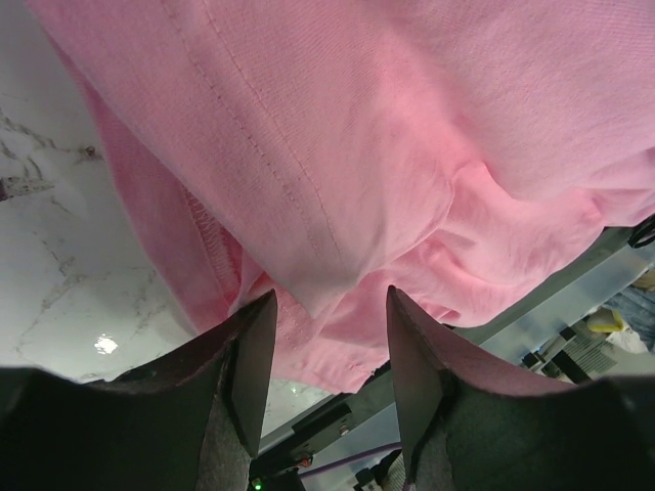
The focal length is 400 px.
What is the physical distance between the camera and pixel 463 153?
0.160 meters

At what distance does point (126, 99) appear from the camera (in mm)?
68

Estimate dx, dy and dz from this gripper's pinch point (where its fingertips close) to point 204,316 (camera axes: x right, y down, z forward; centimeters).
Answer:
(-4.3, 0.5, -1.1)

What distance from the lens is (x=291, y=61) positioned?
81 mm

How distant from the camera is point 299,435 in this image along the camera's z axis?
353mm

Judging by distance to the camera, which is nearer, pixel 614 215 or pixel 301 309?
pixel 301 309

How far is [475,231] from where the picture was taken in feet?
0.607

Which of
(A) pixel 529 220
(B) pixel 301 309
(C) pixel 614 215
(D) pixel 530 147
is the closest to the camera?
(D) pixel 530 147

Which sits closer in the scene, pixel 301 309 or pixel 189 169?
pixel 189 169

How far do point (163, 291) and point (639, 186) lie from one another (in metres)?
0.261

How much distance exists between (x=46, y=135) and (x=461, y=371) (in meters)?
0.097

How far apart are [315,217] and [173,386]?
2.29 inches

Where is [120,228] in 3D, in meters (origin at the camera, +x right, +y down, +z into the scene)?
(-0.059, -0.005, 0.110)

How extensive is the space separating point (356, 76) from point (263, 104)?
1.07 inches

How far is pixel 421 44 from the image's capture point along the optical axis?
9.4cm

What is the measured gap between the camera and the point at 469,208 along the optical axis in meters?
0.181

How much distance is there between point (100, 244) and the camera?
0.362ft

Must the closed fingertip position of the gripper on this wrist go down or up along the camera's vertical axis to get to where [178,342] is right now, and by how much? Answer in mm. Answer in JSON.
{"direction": "down", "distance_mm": 20}

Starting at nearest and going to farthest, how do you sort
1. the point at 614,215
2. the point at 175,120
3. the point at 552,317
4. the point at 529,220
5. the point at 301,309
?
the point at 175,120
the point at 301,309
the point at 529,220
the point at 614,215
the point at 552,317

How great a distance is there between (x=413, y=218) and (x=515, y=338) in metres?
0.549

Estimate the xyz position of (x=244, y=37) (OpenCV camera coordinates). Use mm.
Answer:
(-16, -38, 73)

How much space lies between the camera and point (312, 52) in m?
0.083

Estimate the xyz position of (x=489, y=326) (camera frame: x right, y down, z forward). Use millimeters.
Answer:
(173, 89, 443)

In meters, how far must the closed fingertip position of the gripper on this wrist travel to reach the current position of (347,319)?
0.055

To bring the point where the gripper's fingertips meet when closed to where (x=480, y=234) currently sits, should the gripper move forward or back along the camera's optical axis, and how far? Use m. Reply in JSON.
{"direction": "forward", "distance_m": 0.040}

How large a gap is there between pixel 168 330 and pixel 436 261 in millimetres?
129

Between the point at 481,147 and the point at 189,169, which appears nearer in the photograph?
the point at 189,169
